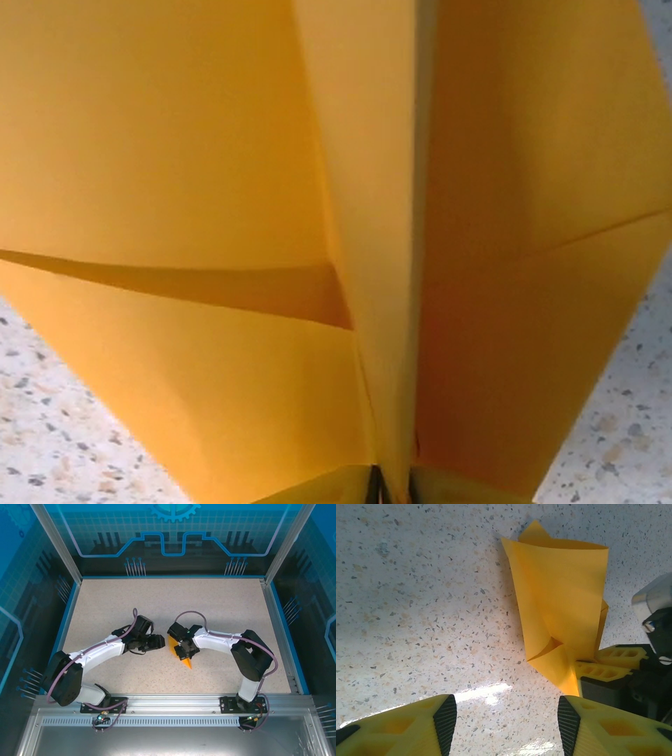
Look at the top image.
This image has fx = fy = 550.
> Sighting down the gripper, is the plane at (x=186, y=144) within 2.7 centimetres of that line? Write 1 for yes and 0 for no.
0
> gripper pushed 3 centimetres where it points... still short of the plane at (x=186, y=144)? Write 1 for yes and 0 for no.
0
